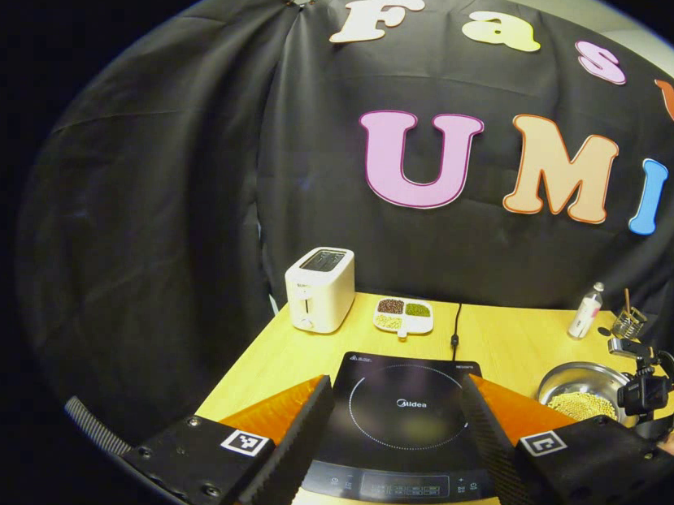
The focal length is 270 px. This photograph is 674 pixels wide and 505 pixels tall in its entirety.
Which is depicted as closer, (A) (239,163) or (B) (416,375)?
(B) (416,375)

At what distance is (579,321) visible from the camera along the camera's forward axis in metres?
0.430

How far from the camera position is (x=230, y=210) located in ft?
2.378

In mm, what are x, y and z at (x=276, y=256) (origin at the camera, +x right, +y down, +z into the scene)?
(-198, 14, 836)

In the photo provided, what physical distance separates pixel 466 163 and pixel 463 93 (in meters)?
0.219

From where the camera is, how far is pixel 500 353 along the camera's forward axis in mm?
470

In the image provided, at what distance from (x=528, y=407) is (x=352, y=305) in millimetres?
655

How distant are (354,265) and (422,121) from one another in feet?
1.630

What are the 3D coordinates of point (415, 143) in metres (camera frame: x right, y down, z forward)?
(0.183, -0.319, 0.584)

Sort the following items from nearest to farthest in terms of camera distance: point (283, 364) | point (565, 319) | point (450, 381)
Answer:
point (450, 381) → point (283, 364) → point (565, 319)

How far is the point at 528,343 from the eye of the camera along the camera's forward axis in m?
0.480

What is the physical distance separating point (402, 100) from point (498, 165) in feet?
1.019

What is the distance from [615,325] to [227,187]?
1.261 meters

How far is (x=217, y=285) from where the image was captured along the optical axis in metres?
0.727

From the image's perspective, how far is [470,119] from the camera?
1.622ft

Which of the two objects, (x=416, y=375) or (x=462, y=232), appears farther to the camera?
(x=462, y=232)

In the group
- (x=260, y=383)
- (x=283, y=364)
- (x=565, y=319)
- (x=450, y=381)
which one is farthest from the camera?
(x=565, y=319)

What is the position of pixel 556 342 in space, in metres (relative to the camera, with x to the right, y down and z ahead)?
(0.558, 0.267, 0.457)

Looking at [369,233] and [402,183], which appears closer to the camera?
[402,183]

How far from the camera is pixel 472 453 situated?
0.214 m

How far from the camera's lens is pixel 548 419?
5.8 centimetres

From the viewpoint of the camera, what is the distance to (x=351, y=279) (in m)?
0.693

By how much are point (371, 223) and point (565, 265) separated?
59.1cm
